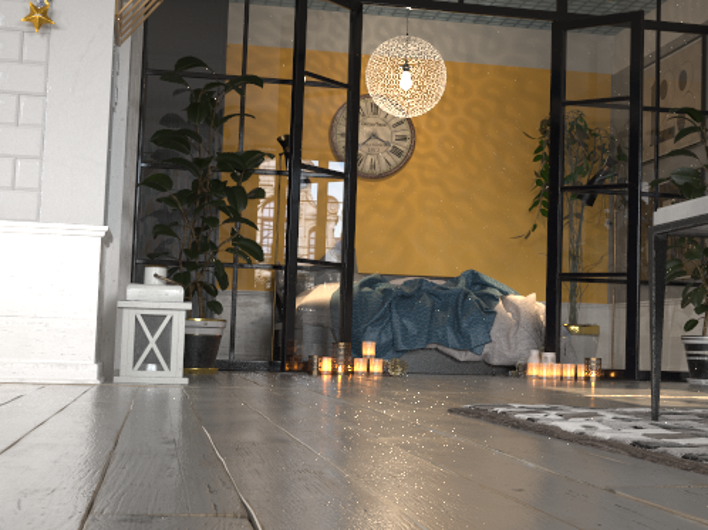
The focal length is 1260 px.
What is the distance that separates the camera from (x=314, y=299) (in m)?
7.49

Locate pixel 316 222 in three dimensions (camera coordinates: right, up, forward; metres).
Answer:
(-0.22, 0.25, 7.50)

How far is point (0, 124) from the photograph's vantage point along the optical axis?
15.7 feet

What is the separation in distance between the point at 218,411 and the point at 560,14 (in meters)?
5.52

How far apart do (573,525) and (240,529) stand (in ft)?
1.11

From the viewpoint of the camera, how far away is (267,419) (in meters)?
2.94

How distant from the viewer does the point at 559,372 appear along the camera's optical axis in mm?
7692

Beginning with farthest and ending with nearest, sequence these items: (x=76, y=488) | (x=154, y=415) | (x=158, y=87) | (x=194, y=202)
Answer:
(x=158, y=87)
(x=194, y=202)
(x=154, y=415)
(x=76, y=488)

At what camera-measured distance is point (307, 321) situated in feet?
24.4

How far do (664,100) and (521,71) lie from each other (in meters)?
2.76

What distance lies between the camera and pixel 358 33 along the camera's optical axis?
25.8ft

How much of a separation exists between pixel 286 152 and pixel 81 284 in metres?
3.12

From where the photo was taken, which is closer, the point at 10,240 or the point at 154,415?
the point at 154,415

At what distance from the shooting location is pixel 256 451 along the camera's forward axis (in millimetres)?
2037

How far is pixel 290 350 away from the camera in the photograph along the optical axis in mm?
7284

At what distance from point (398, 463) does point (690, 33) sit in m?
6.96

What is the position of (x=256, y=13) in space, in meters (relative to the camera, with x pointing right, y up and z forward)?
(-0.60, 1.56, 7.80)

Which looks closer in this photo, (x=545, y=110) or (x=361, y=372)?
(x=361, y=372)

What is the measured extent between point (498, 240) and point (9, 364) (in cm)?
647

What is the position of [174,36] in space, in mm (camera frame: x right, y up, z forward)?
(-1088, 1393, 7718)

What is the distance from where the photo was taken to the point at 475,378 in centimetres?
737

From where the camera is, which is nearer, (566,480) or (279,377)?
(566,480)

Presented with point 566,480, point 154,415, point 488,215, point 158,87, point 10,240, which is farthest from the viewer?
point 488,215
